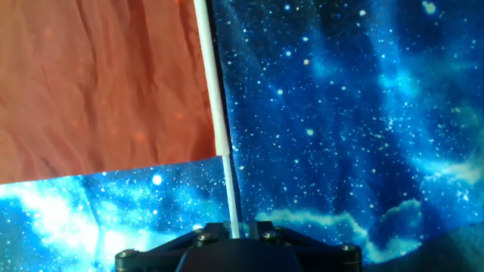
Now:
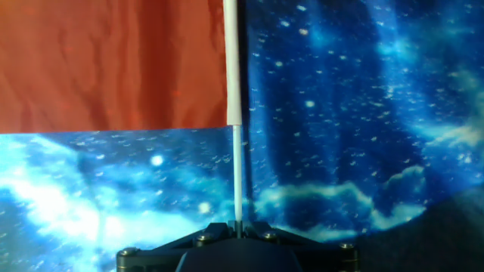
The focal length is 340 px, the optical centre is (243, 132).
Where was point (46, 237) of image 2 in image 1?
[48, 247]
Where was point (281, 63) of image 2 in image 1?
[282, 91]
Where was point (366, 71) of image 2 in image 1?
[367, 102]
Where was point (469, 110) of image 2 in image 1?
[471, 147]
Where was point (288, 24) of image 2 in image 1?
[290, 54]
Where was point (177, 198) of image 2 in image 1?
[172, 219]
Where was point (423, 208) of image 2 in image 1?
[419, 243]
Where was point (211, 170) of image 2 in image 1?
[208, 192]
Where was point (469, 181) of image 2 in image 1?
[466, 219]
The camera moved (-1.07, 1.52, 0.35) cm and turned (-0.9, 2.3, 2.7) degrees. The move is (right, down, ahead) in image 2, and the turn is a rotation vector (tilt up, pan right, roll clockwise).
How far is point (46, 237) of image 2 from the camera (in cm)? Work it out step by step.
Same point in image 1: (48, 247)
Lens distortion: small
Corrected for the turn = (48, 247) rotated by (0.9, -2.3, -2.7) degrees = (36, 253)
Parallax in y = 253 − 237 = 16 px
Pixels from centre = 253 − 132 = 121 px
Depth = (focal length × move down − pixels from centre × move ahead) / parallax = (340 × 1.52 − 121 × 0.35) / 16 = (516.8 − 42.35) / 16 = 474.45 / 16 = 29.7 cm
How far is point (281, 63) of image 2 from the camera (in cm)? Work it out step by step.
Same point in image 1: (282, 91)
Lens distortion: small
Corrected for the turn = (282, 91) rotated by (0.9, -2.3, -2.7) degrees = (266, 84)
Parallax in y = 84 − 63 = 21 px
Pixels from centre = 84 − 132 = -48 px
Depth = (focal length × move down − pixels from centre × move ahead) / parallax = (340 × 1.52 − (-48) × 0.35) / 21 = (516.8 − (-16.8)) / 21 = 533.6 / 21 = 25.4 cm
